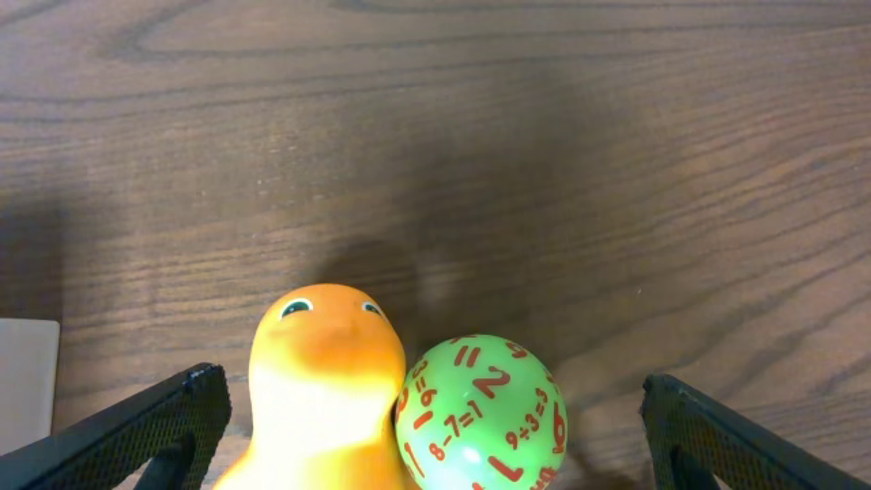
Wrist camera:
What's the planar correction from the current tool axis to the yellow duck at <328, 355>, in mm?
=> left: 36mm / down: 28mm
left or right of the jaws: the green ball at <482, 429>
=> right
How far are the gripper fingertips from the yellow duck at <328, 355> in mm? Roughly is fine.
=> about 68mm
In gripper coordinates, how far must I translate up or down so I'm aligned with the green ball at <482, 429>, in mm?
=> down: 44mm
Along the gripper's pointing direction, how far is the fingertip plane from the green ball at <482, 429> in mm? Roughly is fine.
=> about 34mm
